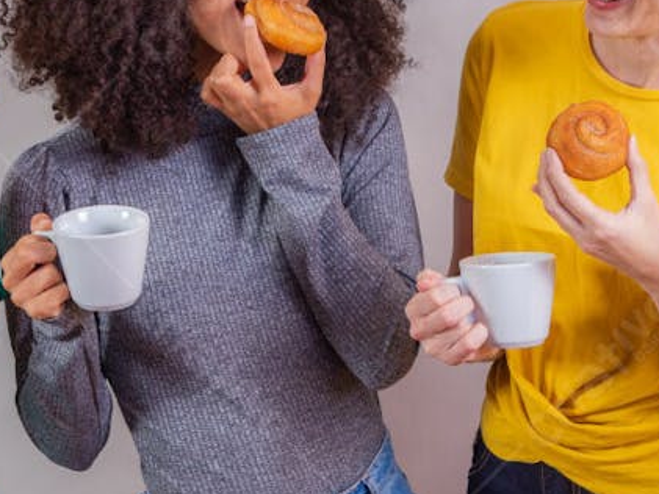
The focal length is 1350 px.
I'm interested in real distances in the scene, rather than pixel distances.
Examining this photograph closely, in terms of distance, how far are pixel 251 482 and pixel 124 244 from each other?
0.42m

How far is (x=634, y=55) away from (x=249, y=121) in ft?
1.70

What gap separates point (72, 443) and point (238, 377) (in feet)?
0.81

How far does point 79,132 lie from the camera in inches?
73.4

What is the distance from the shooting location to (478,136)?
1997 mm

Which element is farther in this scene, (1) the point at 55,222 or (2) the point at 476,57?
(2) the point at 476,57

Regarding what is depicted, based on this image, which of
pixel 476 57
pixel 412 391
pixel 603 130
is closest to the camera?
pixel 603 130

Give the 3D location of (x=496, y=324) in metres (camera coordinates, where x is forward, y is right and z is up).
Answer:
(1.65, 0.20, -0.09)

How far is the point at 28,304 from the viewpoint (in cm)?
164

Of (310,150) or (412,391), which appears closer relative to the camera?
(310,150)

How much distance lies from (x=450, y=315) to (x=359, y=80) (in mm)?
462

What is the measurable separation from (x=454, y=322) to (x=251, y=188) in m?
0.37

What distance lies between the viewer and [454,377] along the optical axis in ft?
9.96

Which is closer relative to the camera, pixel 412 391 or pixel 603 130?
pixel 603 130

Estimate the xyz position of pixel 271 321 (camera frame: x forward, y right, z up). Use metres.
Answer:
(1.81, -0.08, -0.10)

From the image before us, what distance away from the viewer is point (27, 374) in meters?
1.79

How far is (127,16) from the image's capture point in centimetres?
181

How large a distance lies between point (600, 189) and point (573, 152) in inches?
9.8

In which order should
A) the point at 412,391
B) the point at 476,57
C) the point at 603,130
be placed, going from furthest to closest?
the point at 412,391
the point at 476,57
the point at 603,130

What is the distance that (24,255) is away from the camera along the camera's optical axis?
1.64 metres

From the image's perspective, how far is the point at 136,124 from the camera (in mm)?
1806

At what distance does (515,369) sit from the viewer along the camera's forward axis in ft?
6.19

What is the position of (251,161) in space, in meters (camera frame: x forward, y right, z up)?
(1.75, -0.10, 0.11)
